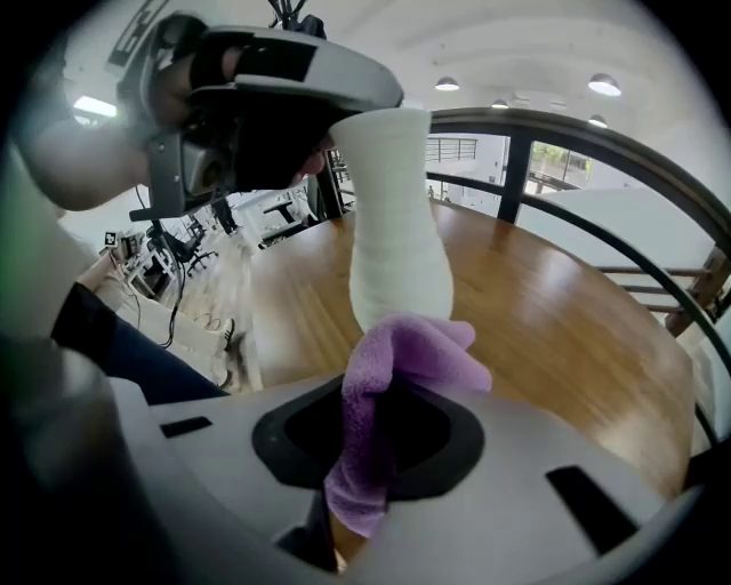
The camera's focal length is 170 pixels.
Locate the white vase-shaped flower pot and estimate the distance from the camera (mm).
(394, 239), 109 mm
